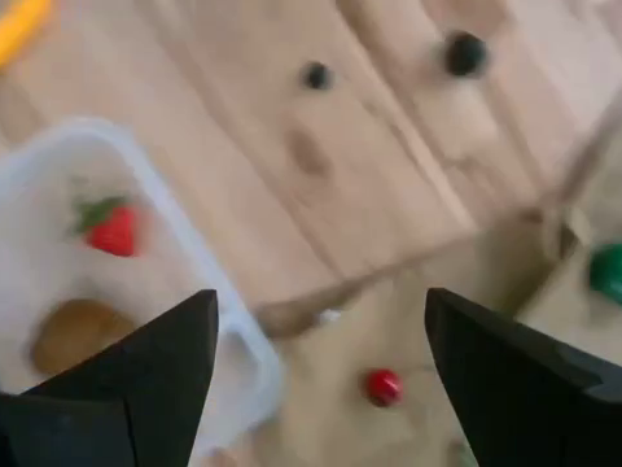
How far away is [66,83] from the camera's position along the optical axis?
0.24m

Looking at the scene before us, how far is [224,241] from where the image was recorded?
0.26 m

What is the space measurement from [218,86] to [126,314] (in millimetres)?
154

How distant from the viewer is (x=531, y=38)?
0.874ft

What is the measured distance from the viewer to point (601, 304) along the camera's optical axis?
274 mm

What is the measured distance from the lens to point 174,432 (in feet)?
0.25

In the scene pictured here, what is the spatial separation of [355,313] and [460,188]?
0.10m

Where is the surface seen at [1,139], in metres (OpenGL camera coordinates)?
(-0.189, 0.058, -0.245)

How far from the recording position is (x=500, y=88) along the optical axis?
268mm

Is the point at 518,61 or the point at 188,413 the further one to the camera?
the point at 518,61

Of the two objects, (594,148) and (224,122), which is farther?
(594,148)

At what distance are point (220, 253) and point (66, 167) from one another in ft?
0.36

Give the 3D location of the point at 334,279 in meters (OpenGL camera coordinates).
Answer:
(0.015, -0.030, -0.273)

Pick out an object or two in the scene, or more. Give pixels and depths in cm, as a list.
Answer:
- red berry (382,384): 26.7 cm

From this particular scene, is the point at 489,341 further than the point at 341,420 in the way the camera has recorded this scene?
No

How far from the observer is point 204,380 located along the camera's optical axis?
9.2 centimetres

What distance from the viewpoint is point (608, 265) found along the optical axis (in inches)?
10.25

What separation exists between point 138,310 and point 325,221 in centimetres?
13.3
